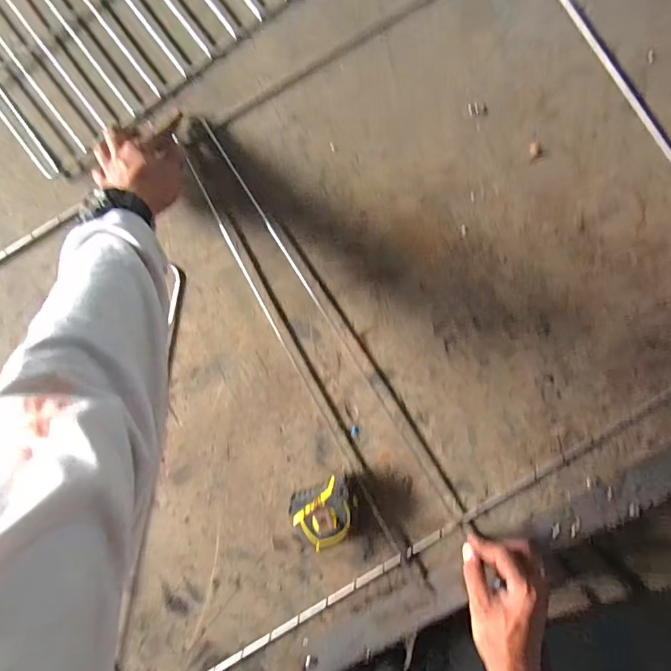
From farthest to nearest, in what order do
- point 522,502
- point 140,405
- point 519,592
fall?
point 522,502
point 519,592
point 140,405

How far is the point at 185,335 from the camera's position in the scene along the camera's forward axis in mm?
564

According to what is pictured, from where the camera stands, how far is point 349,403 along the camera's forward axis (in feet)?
1.769

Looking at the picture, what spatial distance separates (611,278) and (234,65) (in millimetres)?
525

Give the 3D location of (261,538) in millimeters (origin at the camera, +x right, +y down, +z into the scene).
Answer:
(-86, 238, 541)

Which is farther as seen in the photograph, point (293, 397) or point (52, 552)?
point (293, 397)

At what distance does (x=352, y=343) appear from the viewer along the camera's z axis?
0.543 metres

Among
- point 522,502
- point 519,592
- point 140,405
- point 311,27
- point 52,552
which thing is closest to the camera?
point 52,552

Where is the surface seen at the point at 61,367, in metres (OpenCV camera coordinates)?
(-0.161, 0.019, 0.280)

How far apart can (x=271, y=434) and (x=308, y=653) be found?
25.3 cm

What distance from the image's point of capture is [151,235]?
1.445ft

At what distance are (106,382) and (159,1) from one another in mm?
547

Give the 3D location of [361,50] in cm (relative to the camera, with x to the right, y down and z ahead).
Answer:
(3.3, -34.6, 56.1)

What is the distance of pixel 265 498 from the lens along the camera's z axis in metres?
0.543

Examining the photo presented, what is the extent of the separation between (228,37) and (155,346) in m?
0.445

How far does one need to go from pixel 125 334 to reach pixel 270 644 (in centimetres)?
41.6

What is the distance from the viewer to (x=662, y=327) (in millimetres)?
512

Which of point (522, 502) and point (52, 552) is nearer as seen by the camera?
point (52, 552)

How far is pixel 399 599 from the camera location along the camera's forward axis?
20.44 inches

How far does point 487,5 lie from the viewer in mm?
545

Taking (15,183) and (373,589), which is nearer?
(373,589)

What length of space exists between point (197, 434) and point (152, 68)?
454 mm

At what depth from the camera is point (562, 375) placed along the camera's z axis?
1.705ft
